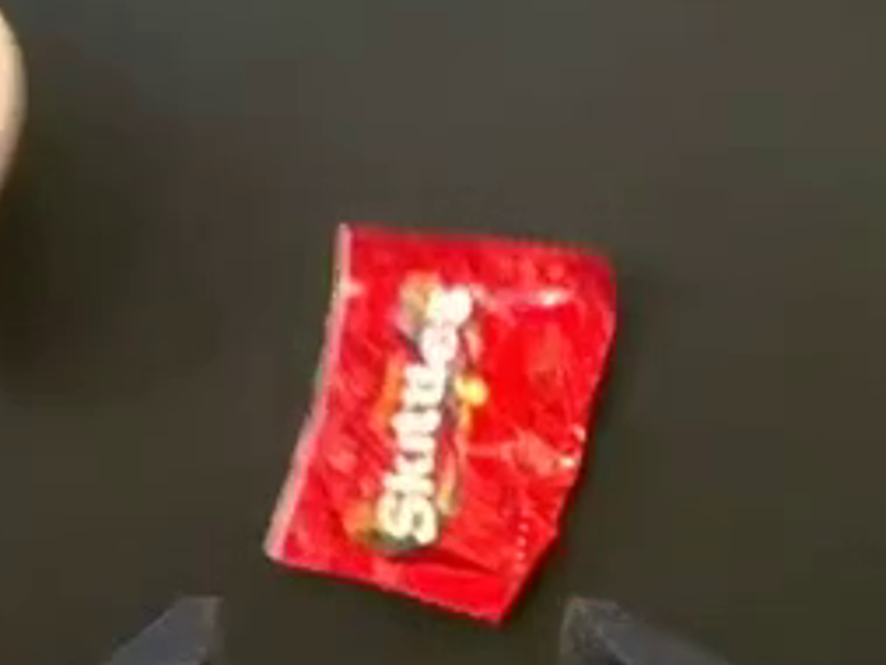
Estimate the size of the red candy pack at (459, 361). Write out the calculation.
Physical span: about 8.6 cm
Endpoints: (404, 595), (489, 234)
Span in the image = sqrt((489 - 404)^2 + (595 - 234)^2) = 371 px
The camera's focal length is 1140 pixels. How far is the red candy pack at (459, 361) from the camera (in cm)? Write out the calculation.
Depth = focal length * physical span / span in the image = 1140 * 8.6 / 371 = 26.4 cm
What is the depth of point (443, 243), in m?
0.270
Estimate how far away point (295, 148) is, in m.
0.308
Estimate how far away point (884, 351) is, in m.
0.224
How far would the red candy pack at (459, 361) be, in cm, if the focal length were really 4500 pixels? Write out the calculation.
Depth = focal length * physical span / span in the image = 4500 * 8.6 / 371 = 104.3 cm
